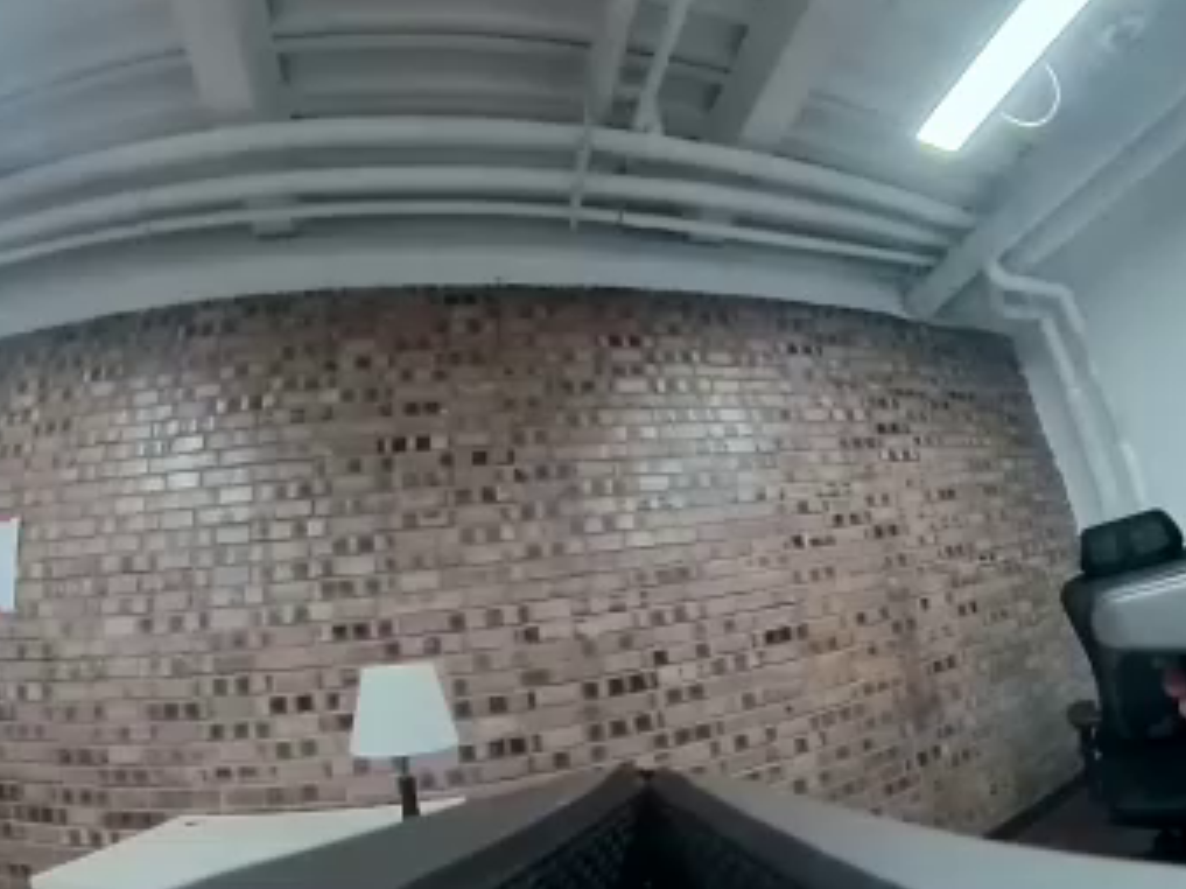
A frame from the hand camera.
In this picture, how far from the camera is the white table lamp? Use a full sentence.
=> In camera coordinates, the white table lamp has a depth of 90.0 cm.
